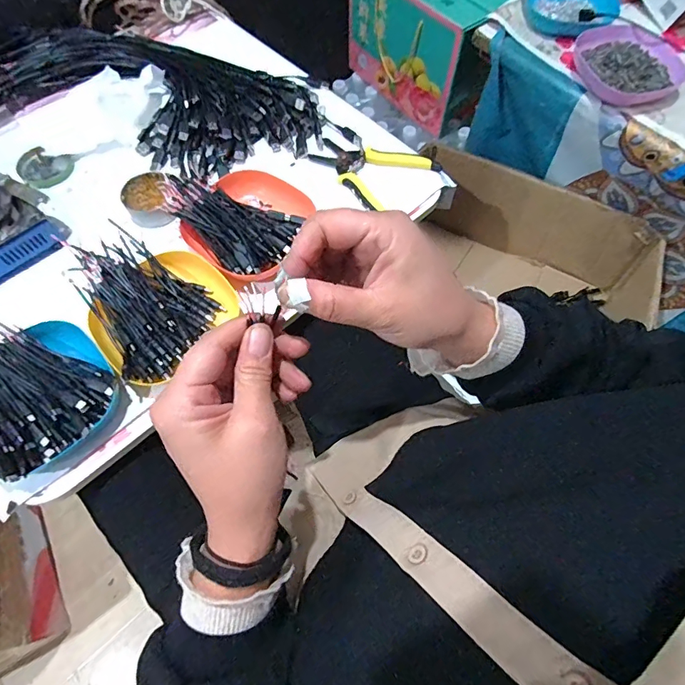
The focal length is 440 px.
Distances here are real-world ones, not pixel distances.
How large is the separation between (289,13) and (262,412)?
103.4 cm

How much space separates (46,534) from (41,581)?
0.09m

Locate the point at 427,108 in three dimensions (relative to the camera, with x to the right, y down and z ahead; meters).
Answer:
(0.186, -0.509, 0.953)

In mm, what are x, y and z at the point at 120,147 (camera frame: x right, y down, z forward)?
(-295, -260, 599)

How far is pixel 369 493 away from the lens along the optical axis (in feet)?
1.07

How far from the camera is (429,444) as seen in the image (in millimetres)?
328

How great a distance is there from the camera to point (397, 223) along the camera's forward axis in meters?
0.24

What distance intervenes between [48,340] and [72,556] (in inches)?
24.03

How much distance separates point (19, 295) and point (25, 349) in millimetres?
64

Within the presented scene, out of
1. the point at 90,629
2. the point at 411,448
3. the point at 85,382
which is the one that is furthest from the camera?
the point at 90,629

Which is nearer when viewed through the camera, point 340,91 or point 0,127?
point 0,127

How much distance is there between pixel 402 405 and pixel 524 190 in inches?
19.39

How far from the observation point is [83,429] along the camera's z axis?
0.41 meters

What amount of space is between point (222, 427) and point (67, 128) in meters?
0.58

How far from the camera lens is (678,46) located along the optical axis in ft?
2.06

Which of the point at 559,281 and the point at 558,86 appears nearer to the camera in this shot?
the point at 558,86

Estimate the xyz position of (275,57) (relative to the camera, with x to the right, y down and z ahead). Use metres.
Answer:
(-0.102, -0.444, 0.692)

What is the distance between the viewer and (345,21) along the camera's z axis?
3.257ft

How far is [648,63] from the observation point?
1.981 feet

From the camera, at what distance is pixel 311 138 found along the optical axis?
1.938ft

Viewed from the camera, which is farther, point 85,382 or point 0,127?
point 0,127

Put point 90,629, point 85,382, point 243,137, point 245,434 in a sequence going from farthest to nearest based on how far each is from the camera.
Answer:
point 90,629 > point 243,137 > point 85,382 > point 245,434

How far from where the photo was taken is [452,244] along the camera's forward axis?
0.91 m
